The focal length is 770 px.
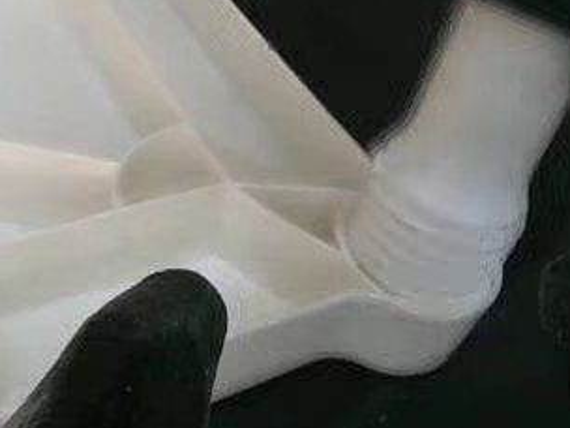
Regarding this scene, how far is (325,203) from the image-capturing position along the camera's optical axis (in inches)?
9.91

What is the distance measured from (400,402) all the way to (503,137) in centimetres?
9.9

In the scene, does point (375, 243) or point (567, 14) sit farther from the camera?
point (375, 243)

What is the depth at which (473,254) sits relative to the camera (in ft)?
0.782

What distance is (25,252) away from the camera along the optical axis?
0.223 m

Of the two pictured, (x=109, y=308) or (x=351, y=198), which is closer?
(x=109, y=308)

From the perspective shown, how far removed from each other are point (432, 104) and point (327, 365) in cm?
9.7

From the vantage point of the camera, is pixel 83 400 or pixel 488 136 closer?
pixel 83 400

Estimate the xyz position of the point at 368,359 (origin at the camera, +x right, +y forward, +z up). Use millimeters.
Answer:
(28, 257, -49)

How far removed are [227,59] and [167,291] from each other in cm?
26.8

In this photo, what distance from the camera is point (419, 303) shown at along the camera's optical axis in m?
0.240

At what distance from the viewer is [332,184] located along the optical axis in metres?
0.293

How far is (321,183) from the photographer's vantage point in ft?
0.983

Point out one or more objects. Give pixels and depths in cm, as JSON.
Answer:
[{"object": "corner socket", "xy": [443, 239], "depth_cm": 23.5}]

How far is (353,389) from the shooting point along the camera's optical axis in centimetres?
25.9

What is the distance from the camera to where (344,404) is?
25.5 centimetres

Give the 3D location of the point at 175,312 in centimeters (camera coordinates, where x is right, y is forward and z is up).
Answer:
(-1.2, 8.7, -1.1)

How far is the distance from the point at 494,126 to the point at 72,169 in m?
0.134
